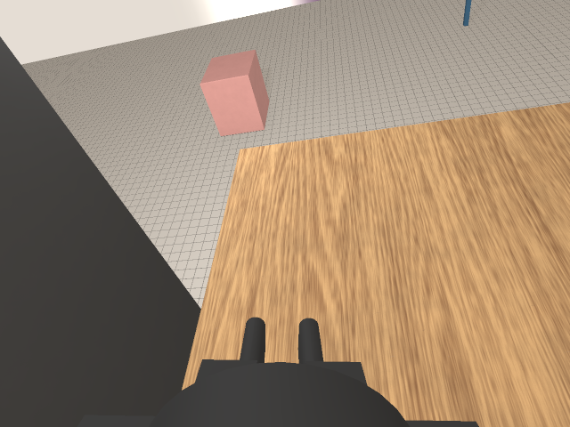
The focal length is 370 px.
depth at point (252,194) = 25.2 in
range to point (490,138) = 24.0 in
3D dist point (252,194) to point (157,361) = 23.7 in
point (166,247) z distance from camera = 76.6 in
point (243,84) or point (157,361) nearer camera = Point (157,361)
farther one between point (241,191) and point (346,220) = Point (241,191)
